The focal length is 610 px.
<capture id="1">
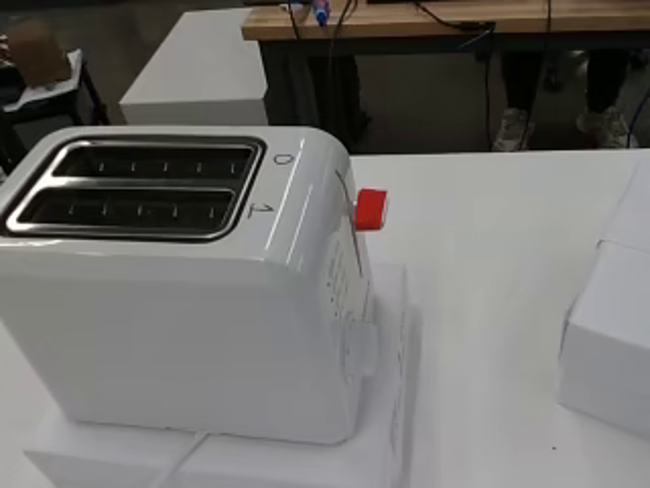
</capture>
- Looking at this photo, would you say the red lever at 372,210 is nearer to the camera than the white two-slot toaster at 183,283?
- no
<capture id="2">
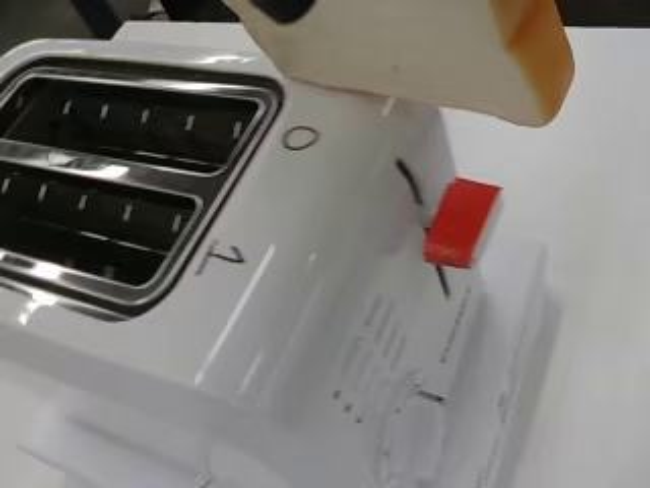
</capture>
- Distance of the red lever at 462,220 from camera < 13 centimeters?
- no
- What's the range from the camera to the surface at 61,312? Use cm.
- 20.7 centimeters
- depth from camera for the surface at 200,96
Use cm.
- 25.2 centimeters
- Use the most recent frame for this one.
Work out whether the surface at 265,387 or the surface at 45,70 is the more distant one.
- the surface at 45,70
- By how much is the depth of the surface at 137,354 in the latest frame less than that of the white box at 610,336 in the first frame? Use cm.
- 24.5 centimeters
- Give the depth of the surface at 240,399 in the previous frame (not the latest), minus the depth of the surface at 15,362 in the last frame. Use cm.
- 16.5 centimeters
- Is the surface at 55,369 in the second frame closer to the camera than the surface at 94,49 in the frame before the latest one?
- yes
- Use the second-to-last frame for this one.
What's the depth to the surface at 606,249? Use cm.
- 48.7 centimeters
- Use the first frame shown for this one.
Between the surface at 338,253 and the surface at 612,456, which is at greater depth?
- the surface at 612,456
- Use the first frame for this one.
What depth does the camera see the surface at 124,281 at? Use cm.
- 36.3 centimeters
